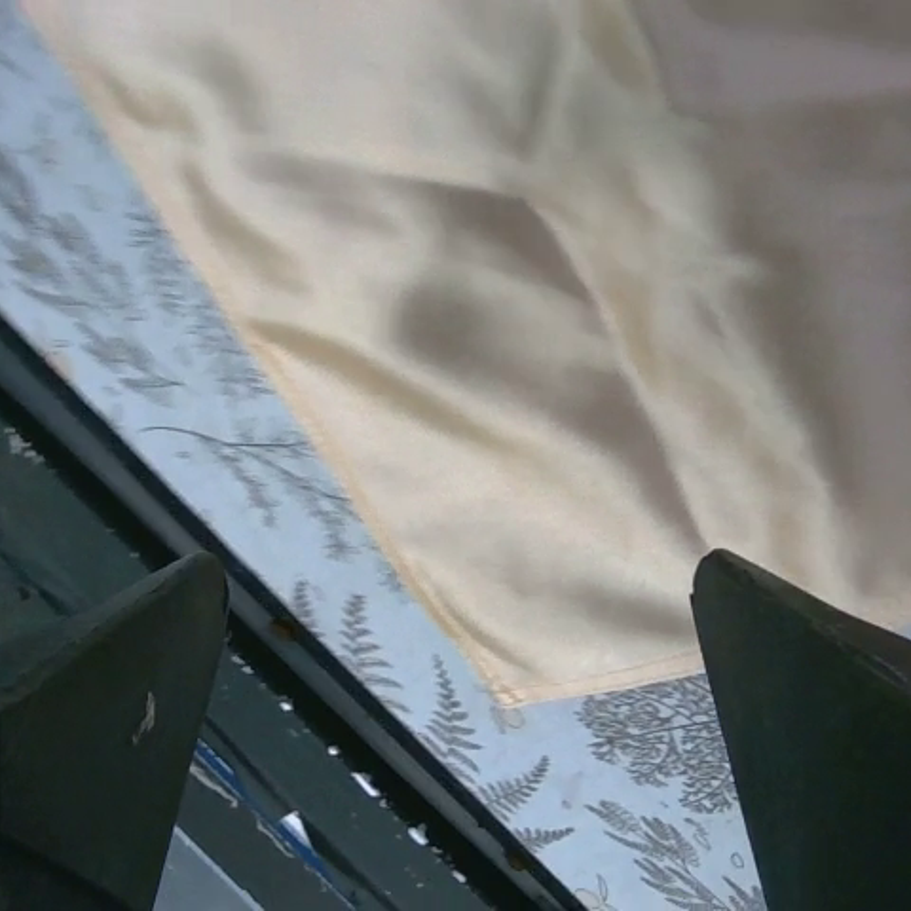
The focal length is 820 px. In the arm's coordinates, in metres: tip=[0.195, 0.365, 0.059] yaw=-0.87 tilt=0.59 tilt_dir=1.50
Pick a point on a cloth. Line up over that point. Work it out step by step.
Cloth: pixel (754, 276)
Going straight down, the gripper lands at: (556, 453)
Error right in the image ≈ 0.038 m
Error up in the image ≈ 0.045 m
Image right, in the arm's axes = (cos(yaw), sin(yaw)) = (cos(-0.87), sin(-0.87)) = (0.645, -0.764)
Image up, in the arm's axes = (-sin(yaw), cos(yaw)) = (0.764, 0.645)
Move = error right × image right + error up × image up = 0.038 × (0.645, -0.764) + 0.045 × (0.764, 0.645) = (0.059, 0.000) m
New position = tip + move = (0.195, 0.365) + (0.059, 0.000) = (0.254, 0.365) m
Length of the move = √(0.059² + 0.000²) = 0.059 m
Lined up to begin with (within 0.02 m)? 0.059 ≥ 0.02, so no
